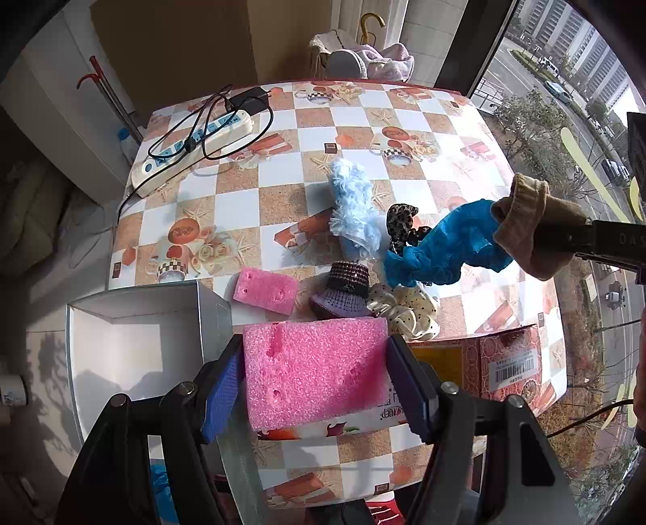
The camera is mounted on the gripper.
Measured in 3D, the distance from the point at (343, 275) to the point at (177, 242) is 9.3 in.
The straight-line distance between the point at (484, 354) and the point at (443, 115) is 20.1 in.
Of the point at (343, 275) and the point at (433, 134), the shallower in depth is the point at (343, 275).
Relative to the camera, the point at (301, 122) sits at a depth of 14.9 in.
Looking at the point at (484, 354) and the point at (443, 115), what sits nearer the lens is the point at (484, 354).
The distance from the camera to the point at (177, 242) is 12.2 in.
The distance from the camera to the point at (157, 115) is 15.1 in.
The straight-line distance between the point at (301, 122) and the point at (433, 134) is 10.0 in.
